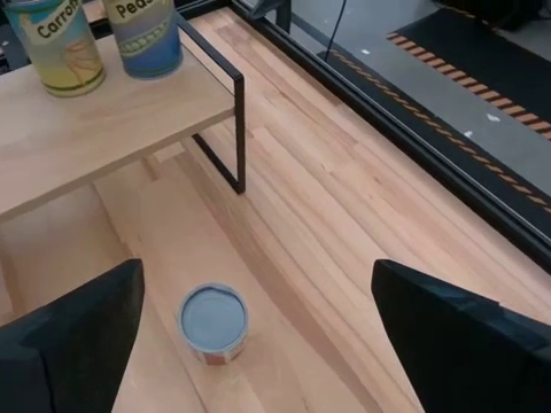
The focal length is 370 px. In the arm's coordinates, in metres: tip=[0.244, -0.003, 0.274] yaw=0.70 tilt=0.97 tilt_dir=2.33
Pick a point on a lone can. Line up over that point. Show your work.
Lone can: at (212, 321)
Where the gripper would land: (264, 407)
Error right in the image: about -0.044 m
Error up in the image: about 0.064 m
Image right, in the arm's axes = (cos(yaw), sin(yaw)) = (cos(0.70), sin(0.70)) = (0.765, 0.644)
Image up, in the arm's axes = (-sin(yaw), cos(yaw)) = (-0.644, 0.765)
Move = error right * image right + error up * image up = -0.044 * (0.765, 0.644) + 0.064 * (-0.644, 0.765) = (-0.075, 0.021) m
Target = tip + move = (0.244, -0.003) + (-0.075, 0.021) = (0.169, 0.018) m
Length of the move = sqrt((-0.075)^2 + 0.021^2) = 0.078 m
Lined up before moving (within 0.02 m)? 0.078 >= 0.02, so no
